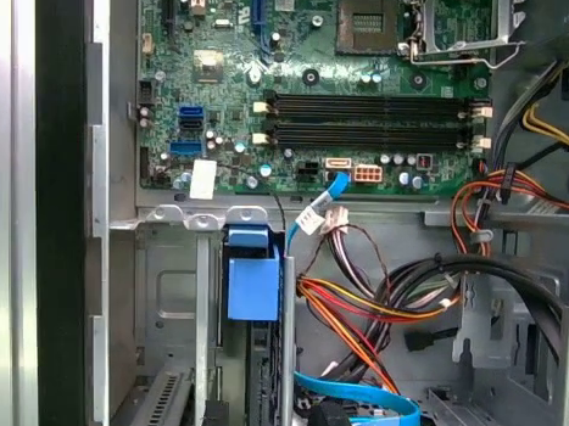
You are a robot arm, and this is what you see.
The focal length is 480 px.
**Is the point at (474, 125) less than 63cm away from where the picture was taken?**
yes

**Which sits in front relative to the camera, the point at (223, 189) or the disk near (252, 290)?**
The disk near (252, 290) is nearer the lens.

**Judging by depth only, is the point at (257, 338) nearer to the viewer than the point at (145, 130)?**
yes

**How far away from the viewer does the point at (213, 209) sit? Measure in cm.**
Roughly 34.1cm.

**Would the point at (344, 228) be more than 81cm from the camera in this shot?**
no

